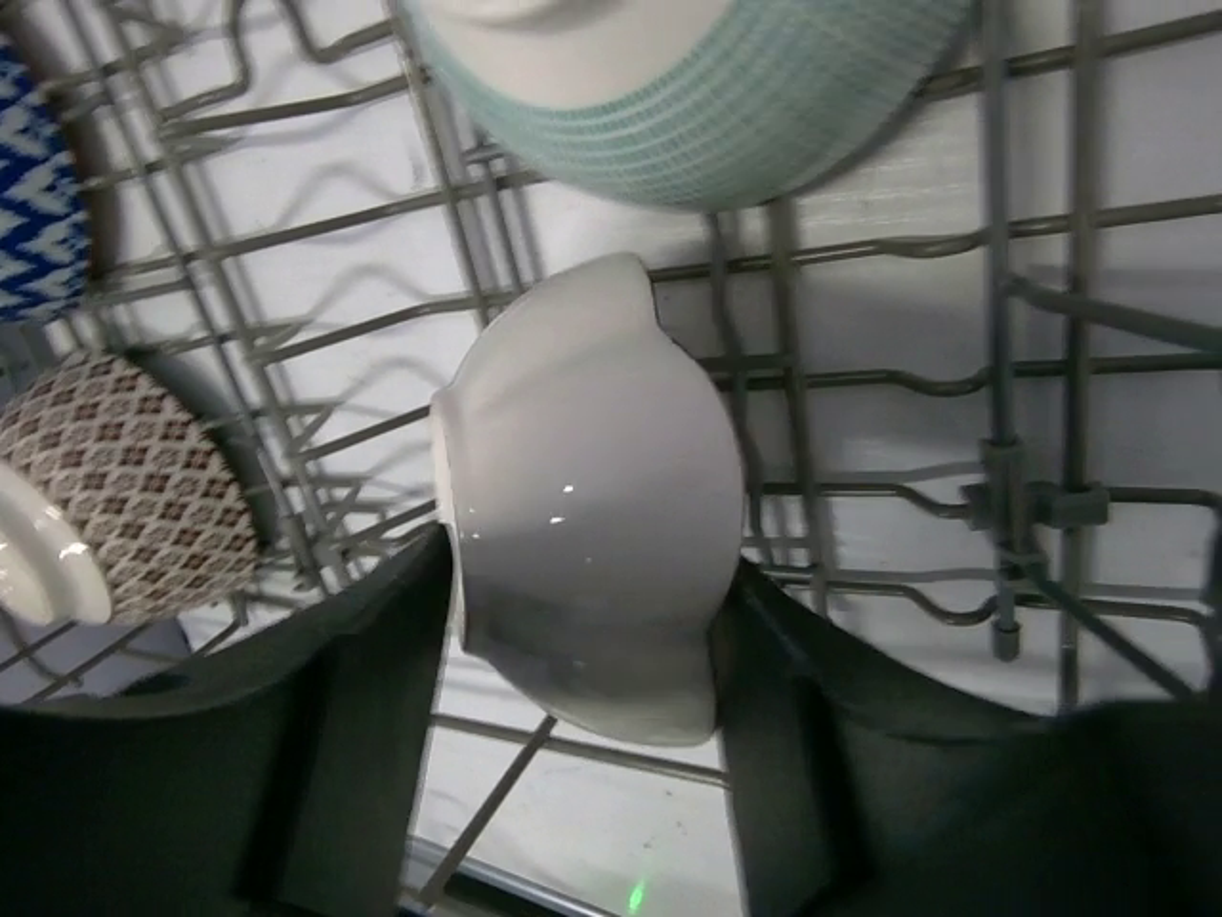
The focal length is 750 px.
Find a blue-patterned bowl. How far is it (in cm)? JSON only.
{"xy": [663, 104], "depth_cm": 11.4}
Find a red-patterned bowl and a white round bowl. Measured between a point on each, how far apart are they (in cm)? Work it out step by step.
Red-patterned bowl: pixel (100, 438), depth ≈ 25.9 cm
White round bowl: pixel (587, 449), depth ≈ 11.9 cm
Gap in the image plane ≈ 17.4 cm
Depth gap = 25.9 - 11.9 = 14.0 cm
Distance = √(gap in the image plane² + depth gap²) = √(17.4² + 14.0²) = 22.3 cm
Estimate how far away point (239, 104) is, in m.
0.219
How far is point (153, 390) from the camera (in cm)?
27.1
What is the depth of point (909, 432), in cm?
17.6
